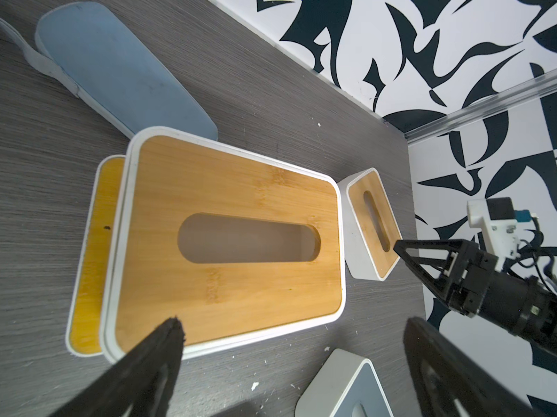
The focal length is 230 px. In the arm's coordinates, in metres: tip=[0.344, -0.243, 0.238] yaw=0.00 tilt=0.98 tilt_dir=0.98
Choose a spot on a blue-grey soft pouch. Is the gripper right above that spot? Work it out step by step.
Blue-grey soft pouch: at (123, 68)
Going straight down, the gripper lands at: (220, 313)
Error right in the image ≈ -0.076 m
Error up in the image ≈ 0.209 m
Image right, in the arm's axes = (cos(yaw), sin(yaw)) = (cos(0.00), sin(0.00)) = (1.000, 0.000)
Image up, in the arm's axes = (-sin(yaw), cos(yaw)) = (0.000, 1.000)
Move = error right · image right + error up · image up = -0.076 · (1.000, 0.000) + 0.209 · (0.000, 1.000) = (-0.076, 0.209) m
Goal = tip + move = (0.344, -0.243) + (-0.076, 0.209) = (0.268, -0.034) m
Length of the move = √((-0.076)² + 0.209²) = 0.222 m
Lined up (within 0.02 m)? 0.222 ≥ 0.02, so no
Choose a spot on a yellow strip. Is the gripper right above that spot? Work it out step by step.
Yellow strip: at (93, 252)
Going straight down, the gripper lands at: (220, 313)
Error right in the image ≈ -0.067 m
Error up in the image ≈ 0.036 m
Image right, in the arm's axes = (cos(yaw), sin(yaw)) = (cos(0.00), sin(0.00)) = (1.000, 0.000)
Image up, in the arm's axes = (-sin(yaw), cos(yaw)) = (0.000, 1.000)
Move = error right · image right + error up · image up = -0.067 · (1.000, 0.000) + 0.036 · (0.000, 1.000) = (-0.067, 0.036) m
Goal = tip + move = (0.344, -0.243) + (-0.067, 0.036) = (0.277, -0.207) m
Length of the move = √((-0.067)² + 0.036²) = 0.076 m
Lined up (within 0.02 m)? 0.076 ≥ 0.02, so no
